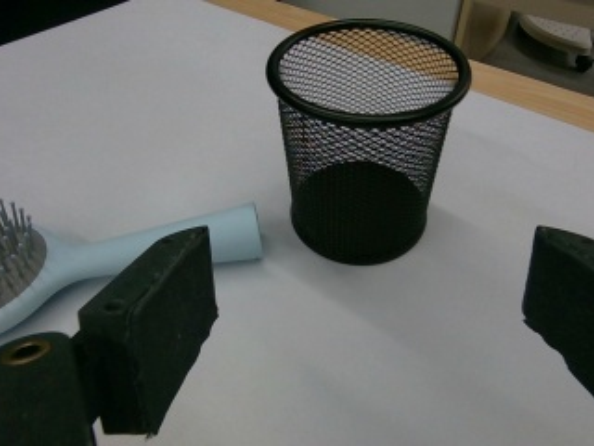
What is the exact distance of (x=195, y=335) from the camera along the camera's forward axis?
0.295ft

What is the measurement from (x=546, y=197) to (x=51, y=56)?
45.3 centimetres

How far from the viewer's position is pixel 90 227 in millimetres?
254

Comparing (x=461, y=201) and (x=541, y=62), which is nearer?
(x=461, y=201)

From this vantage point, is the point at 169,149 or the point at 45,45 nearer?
the point at 169,149

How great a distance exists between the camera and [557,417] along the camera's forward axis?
0.533ft

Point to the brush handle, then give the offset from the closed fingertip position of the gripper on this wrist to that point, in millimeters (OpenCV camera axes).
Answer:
[234,235], offset (-51, 0, 103)

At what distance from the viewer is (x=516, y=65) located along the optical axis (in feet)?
5.141

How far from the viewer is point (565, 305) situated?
81mm

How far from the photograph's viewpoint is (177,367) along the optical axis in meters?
0.082

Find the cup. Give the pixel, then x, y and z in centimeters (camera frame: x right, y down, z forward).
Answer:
[368, 140], at (2.9, -3.3, 16.1)

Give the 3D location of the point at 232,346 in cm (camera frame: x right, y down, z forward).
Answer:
(-3.0, 5.9, 19.6)

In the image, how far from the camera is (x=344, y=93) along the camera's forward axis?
0.214m

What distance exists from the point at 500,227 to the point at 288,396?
157 millimetres

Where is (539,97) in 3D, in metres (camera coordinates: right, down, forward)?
(0.227, -0.118, 0.357)

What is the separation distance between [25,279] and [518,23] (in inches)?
83.85

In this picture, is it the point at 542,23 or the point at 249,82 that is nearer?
the point at 249,82

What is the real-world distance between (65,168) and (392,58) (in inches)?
9.14

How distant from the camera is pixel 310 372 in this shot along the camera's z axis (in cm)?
18.5
